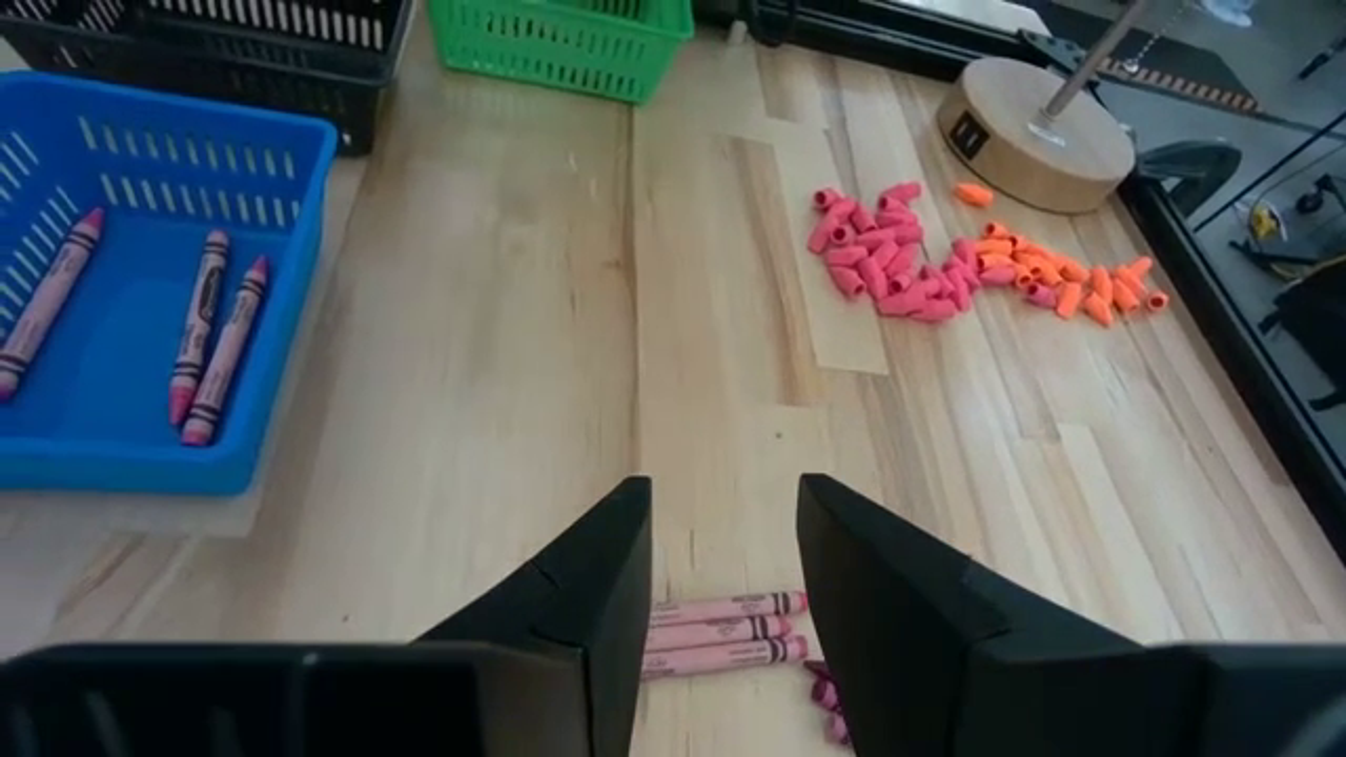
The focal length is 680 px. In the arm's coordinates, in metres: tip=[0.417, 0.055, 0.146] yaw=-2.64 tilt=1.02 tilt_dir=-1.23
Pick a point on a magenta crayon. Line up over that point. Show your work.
Magenta crayon: pixel (38, 314)
Where the gripper would land: (587, 703)
Offset right in the picture: about -0.213 m
Offset up in the picture: about 0.118 m
Picture right, in the arm's axes = (cos(yaw), sin(yaw)) = (cos(-2.64), sin(-2.64)) = (-0.877, -0.481)
Picture up, in the arm's axes = (-sin(yaw), cos(yaw)) = (0.481, -0.877)
Move = offset right * picture right + offset up * picture up = -0.213 * (-0.877, -0.481) + 0.118 * (0.481, -0.877) = (0.244, -0.001) m
Target = tip + move = (0.417, 0.055) + (0.244, -0.001) = (0.661, 0.054) m
Distance to move = sqrt(0.244^2 + (-0.001)^2) = 0.244 m
Lined up already (within 0.02 m)? 0.244 >= 0.02, so no
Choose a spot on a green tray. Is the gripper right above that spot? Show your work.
Green tray: pixel (585, 45)
Where the gripper would land: (587, 703)
Offset right in the picture: about -0.032 m
Offset up in the picture: about 0.336 m
Picture right, in the arm's axes = (cos(yaw), sin(yaw)) = (cos(-2.64), sin(-2.64)) = (-0.877, -0.481)
Picture up, in the arm's axes = (-sin(yaw), cos(yaw)) = (0.481, -0.877)
Move = offset right * picture right + offset up * picture up = -0.032 * (-0.877, -0.481) + 0.336 * (0.481, -0.877) = (0.190, -0.279) m
Target = tip + move = (0.417, 0.055) + (0.190, -0.279) = (0.607, -0.224) m
Distance to move = sqrt(0.190^2 + (-0.279)^2) = 0.338 m
Lined up (within 0.02 m)? 0.338 >= 0.02, so no
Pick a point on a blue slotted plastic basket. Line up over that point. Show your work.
Blue slotted plastic basket: pixel (194, 167)
Where the gripper would land: (587, 703)
Offset right in the picture: about -0.181 m
Offset up in the picture: about 0.185 m
Picture right, in the arm's axes = (cos(yaw), sin(yaw)) = (cos(-2.64), sin(-2.64)) = (-0.877, -0.481)
Picture up, in the arm's axes = (-sin(yaw), cos(yaw)) = (0.481, -0.877)
Move = offset right * picture right + offset up * picture up = -0.181 * (-0.877, -0.481) + 0.185 * (0.481, -0.877) = (0.248, -0.075) m
Target = tip + move = (0.417, 0.055) + (0.248, -0.075) = (0.665, -0.020) m
Distance to move = sqrt(0.248^2 + (-0.075)^2) = 0.259 m
Lined up already (within 0.02 m)? 0.259 >= 0.02, so no
